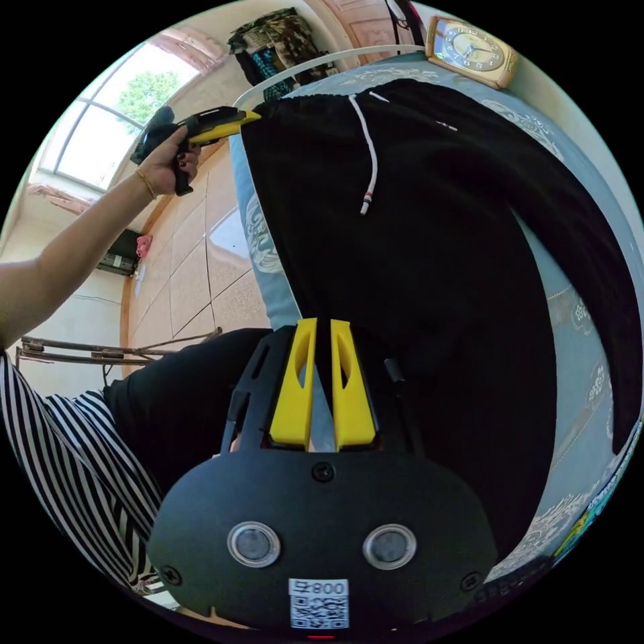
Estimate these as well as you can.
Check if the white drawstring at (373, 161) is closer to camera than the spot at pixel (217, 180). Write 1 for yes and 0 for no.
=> 1
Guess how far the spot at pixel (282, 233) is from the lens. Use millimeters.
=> 148 millimeters
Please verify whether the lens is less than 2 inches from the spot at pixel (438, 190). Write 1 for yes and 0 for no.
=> 0
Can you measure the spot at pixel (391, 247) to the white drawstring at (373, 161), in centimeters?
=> 9.1 centimeters
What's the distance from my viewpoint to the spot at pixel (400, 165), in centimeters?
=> 11.8 centimeters
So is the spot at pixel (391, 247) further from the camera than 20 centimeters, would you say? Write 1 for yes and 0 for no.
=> 0
